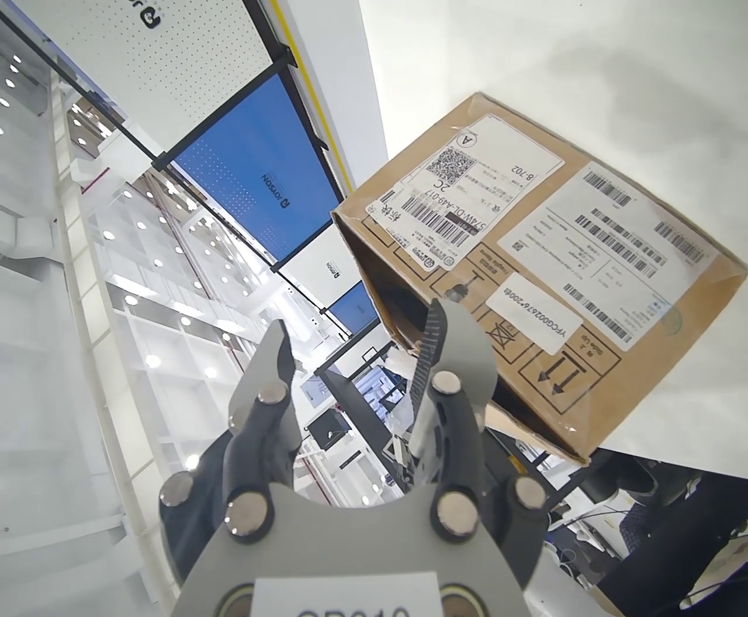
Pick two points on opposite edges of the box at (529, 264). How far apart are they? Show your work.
Real span ~ 22.8 cm
Endpoints: (404, 149), (657, 382)
Apparent span = sqrt((657 - 404)**2 + (382 - 149)**2) = 344 px
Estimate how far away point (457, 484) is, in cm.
6.2
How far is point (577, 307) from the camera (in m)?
0.16
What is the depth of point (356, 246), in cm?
23.6
